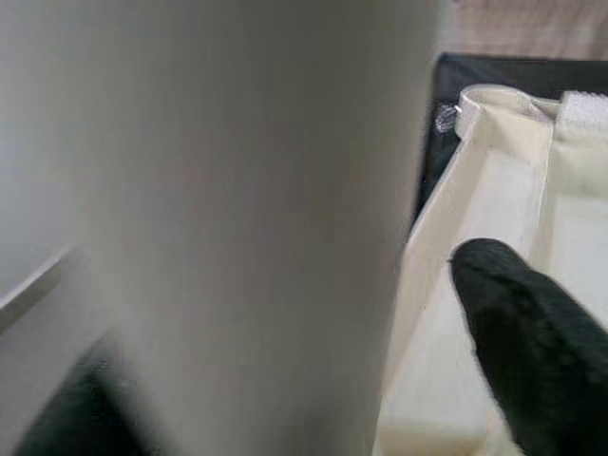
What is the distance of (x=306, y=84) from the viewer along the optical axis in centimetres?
8.3

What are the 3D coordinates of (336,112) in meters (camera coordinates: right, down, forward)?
(0.007, -0.026, 0.089)

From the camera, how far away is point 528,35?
927mm

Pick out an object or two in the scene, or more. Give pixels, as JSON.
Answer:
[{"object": "leg", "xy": [256, 218]}]

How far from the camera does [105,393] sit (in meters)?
0.061

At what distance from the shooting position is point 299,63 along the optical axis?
80 millimetres

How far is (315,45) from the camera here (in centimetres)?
8.2

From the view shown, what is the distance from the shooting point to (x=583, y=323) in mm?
69

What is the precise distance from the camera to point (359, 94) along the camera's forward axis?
9.5 cm

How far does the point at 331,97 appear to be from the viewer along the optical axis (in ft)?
0.289

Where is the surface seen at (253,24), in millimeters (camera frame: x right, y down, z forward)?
(-11, -41, 79)
